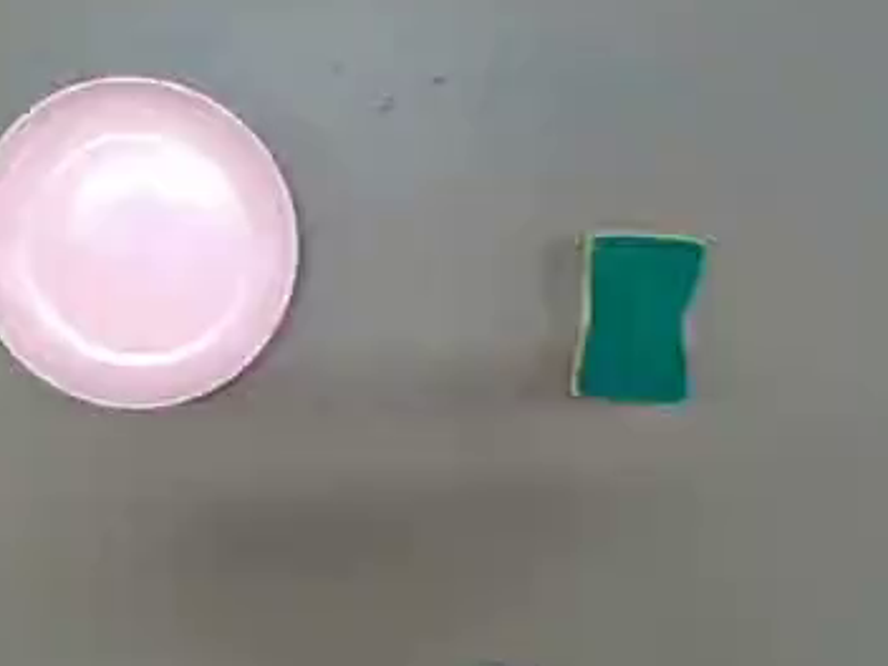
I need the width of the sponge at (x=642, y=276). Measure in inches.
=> Around 2.5in across.
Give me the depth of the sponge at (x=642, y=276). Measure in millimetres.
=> The sponge at (x=642, y=276) sits about 591mm away.
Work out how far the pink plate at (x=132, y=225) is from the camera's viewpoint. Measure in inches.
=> I'd estimate 23.8in.
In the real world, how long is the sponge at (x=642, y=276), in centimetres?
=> I'd guess 10.4cm.
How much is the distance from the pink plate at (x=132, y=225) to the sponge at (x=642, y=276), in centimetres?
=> Somewhere around 31.3cm.
